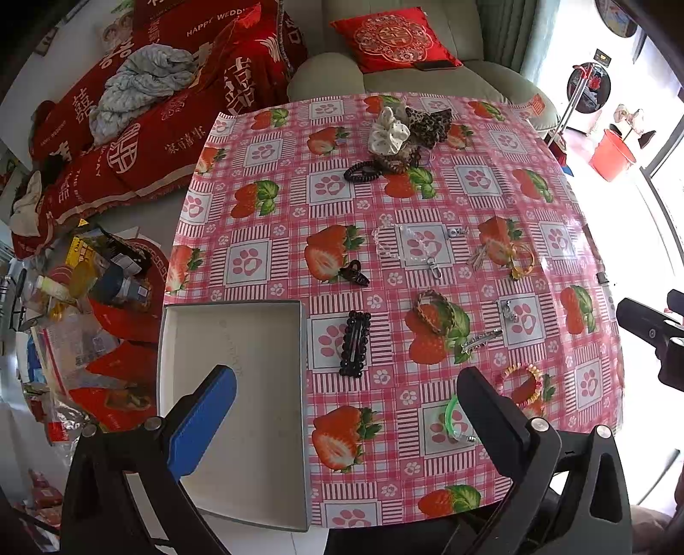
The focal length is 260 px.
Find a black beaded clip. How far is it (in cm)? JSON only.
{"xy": [355, 344], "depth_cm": 30.3}
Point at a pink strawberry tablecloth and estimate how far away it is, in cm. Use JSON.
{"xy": [427, 200], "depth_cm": 36.9}
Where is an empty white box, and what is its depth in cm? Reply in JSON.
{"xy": [260, 395], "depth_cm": 29.3}
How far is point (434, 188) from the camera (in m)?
0.38
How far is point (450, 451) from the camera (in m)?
0.26
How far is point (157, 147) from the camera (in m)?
0.83
